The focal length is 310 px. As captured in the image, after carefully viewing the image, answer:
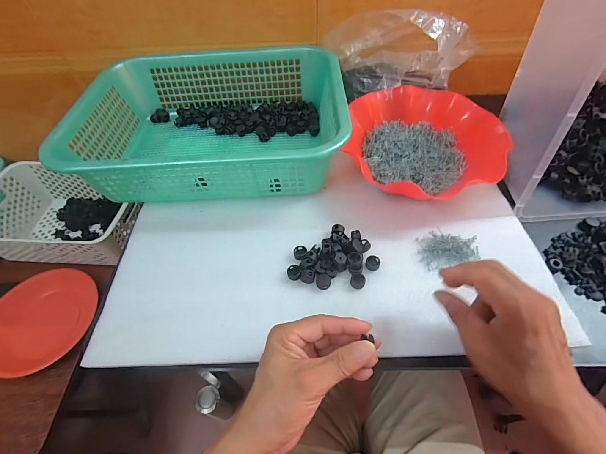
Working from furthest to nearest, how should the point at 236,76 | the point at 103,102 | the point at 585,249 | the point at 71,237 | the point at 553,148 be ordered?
the point at 71,237 > the point at 236,76 > the point at 103,102 > the point at 585,249 > the point at 553,148

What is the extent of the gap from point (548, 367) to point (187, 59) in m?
0.641

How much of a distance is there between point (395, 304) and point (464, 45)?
0.421 meters

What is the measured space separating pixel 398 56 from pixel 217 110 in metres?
0.324

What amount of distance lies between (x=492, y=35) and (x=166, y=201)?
1.949 ft

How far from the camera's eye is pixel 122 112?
1.728 feet

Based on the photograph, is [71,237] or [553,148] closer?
[553,148]

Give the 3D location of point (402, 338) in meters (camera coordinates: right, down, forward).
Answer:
(0.105, 0.118, 0.324)

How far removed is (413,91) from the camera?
49.1 centimetres

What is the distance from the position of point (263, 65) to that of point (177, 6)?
0.157 m

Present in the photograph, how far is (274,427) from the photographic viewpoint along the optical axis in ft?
0.768

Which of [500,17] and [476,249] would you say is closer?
[476,249]

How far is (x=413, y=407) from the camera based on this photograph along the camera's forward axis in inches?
17.74

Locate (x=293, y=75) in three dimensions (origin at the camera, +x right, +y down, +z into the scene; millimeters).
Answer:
(-18, -274, 556)

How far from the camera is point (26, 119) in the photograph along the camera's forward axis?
44.14 inches

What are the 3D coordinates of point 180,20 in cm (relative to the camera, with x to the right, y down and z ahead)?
(-20.4, -34.4, 51.2)

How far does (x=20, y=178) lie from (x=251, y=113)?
0.579m

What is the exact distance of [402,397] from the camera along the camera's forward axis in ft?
1.552

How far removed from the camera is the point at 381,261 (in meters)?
0.379

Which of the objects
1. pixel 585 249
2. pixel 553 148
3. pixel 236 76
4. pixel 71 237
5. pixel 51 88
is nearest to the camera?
pixel 553 148

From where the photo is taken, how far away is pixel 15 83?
105.3cm

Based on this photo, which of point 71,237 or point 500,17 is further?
point 71,237

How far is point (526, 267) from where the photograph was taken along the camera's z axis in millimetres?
358
